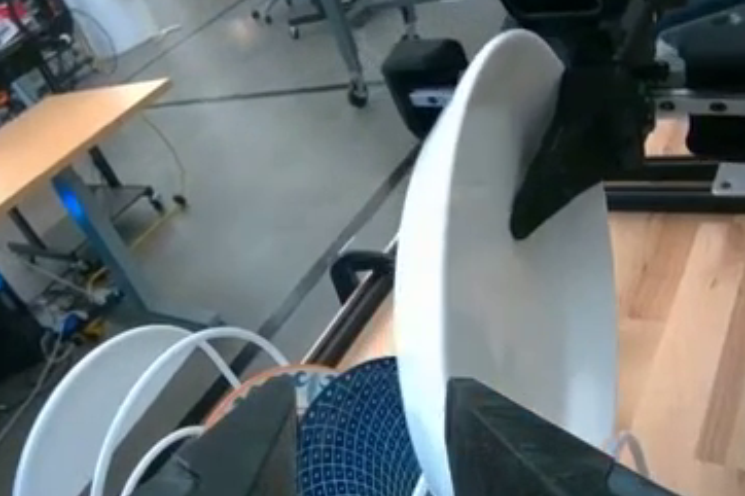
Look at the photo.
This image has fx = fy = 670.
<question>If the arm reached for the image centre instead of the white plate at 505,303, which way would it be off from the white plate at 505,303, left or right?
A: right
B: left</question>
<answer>B</answer>
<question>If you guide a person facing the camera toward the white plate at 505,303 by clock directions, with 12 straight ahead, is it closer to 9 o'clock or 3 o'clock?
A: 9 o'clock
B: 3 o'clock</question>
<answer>A</answer>
